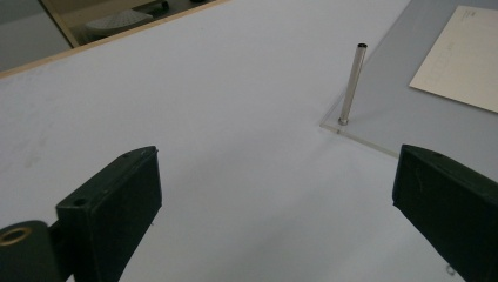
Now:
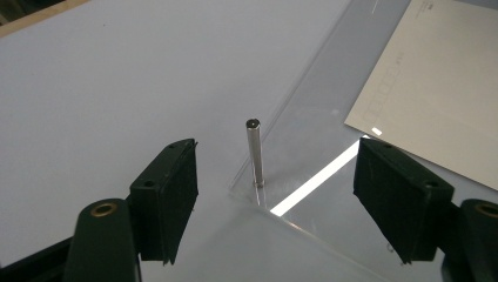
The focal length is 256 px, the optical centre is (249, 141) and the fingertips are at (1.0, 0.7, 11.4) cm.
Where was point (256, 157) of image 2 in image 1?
[350, 89]
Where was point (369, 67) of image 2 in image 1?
[425, 51]
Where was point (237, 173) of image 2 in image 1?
[324, 115]
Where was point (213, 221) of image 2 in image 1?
[308, 145]
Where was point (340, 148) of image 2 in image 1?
[407, 103]
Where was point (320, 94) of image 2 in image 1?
[385, 68]
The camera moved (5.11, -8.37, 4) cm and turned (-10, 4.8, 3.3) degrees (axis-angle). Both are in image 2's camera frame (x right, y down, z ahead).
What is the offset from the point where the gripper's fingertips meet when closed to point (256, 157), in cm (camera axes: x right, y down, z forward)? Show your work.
Same point in image 1: (350, 89)
Lens distortion: small
Without the rotation = (350, 89) rotated by (10, -4.8, -3.3) degrees = (326, 37)
Parallax in y = 37 − 157 = -120 px
Pixels from centre = 37 − 141 = -104 px
Depth = (focal length × move down − pixels from centre × move ahead) ÷ parallax = (256 × (-8.37) − (-104) × 4) ÷ (-120) = (-2142.72 − (-416)) ÷ (-120) = -1726.72 ÷ (-120) = 14.4 cm
Right of the camera = (x − centre x) × depth ÷ focal length = (256 − 249) × 14.4 ÷ 256 = 0.4 cm
Down from the camera = (y − centre y) × depth ÷ focal length = (157 − 141) × 14.4 ÷ 256 = 0.9 cm
From the fingertips = (right, down, depth) − fingertips = (0.4, 0.9, 14.4) − (1.0, 0.7, 11.4) = (-0.6, 0.2, 3.0) cm
If I closed now, would that point be between the fingertips? no
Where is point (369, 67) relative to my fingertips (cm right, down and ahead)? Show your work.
Same point in image 1: (425, 51)
Lens distortion: small
Without the rotation = (425, 51) rotated by (10, -4.8, -3.3) degrees = (401, -7)
Parallax in y = -7 − 67 = -74 px
Pixels from centre = -7 − 141 = -148 px
Depth = (focal length × move down − pixels from centre × move ahead) ÷ parallax = (256 × (-8.37) − (-148) × 4) ÷ (-74) = (-2142.72 − (-592)) ÷ (-74) = -1550.72 ÷ (-74) = 21.0 cm
Right of the camera = (x − centre x) × depth ÷ focal length = (369 − 249) × 21.0 ÷ 256 = 9.8 cm
Down from the camera = (y − centre y) × depth ÷ focal length = (67 − 141) × 21.0 ÷ 256 = -6.1 cm
From the fingertips = (right, down, depth) − fingertips = (9.8, -6.1, 21.0) − (1.0, 0.7, 11.4) = (8.8, -6.8, 9.6) cm
If I closed now, would that point be between the fingertips? no
